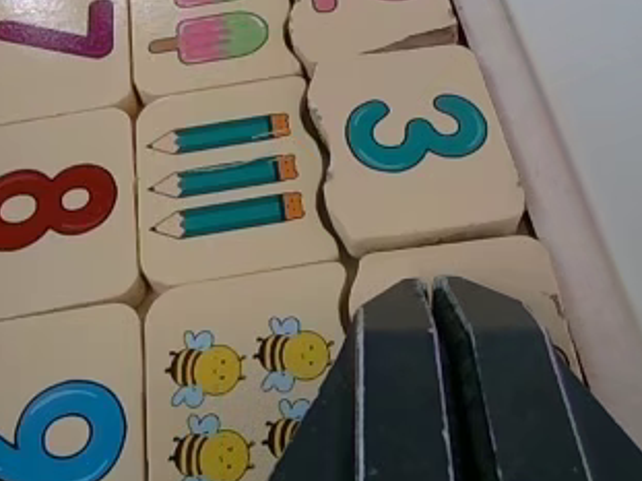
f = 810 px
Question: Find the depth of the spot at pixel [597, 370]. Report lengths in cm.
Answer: Approx. 10.1 centimetres

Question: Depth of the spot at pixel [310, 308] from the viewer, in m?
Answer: Approx. 0.108 metres

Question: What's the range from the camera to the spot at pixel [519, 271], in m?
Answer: Approx. 0.109 metres

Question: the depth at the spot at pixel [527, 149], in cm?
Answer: Approx. 12.2 centimetres

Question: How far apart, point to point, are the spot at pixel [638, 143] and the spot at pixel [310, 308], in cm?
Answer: Approx. 5.7 centimetres

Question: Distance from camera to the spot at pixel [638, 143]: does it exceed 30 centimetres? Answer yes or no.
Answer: No

